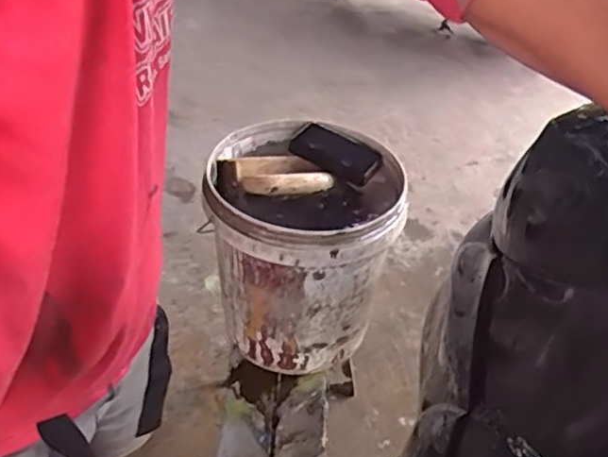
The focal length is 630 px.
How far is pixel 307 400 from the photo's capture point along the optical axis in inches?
40.58

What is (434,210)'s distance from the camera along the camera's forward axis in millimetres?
2407

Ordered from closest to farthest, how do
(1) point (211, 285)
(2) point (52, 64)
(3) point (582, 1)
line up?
(2) point (52, 64)
(3) point (582, 1)
(1) point (211, 285)

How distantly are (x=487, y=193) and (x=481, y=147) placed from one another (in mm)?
350

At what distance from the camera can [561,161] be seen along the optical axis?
0.527m

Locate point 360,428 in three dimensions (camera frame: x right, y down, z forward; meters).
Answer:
(0.141, 0.501, 1.581)

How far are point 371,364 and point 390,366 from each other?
5.3cm

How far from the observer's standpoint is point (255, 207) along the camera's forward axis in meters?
0.983

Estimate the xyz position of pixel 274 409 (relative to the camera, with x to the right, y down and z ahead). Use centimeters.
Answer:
(-4.8, 29.0, 101.1)

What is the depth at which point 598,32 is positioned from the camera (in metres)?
0.365

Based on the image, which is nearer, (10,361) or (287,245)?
(10,361)

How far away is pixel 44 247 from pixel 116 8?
10.8 centimetres

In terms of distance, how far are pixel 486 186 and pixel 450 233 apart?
38.9 centimetres

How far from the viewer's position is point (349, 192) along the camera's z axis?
1.016m

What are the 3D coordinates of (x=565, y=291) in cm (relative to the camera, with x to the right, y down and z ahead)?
(20.2, 4.8, 48.9)

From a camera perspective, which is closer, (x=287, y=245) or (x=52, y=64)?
(x=52, y=64)

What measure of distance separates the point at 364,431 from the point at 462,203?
1.168m

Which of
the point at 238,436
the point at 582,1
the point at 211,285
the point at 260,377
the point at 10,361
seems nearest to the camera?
the point at 10,361

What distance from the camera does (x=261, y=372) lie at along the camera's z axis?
107.4 centimetres

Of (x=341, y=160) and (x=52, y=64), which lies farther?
(x=341, y=160)

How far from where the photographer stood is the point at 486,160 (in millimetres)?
2685

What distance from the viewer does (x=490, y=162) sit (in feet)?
8.754

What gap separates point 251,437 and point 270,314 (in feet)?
0.619
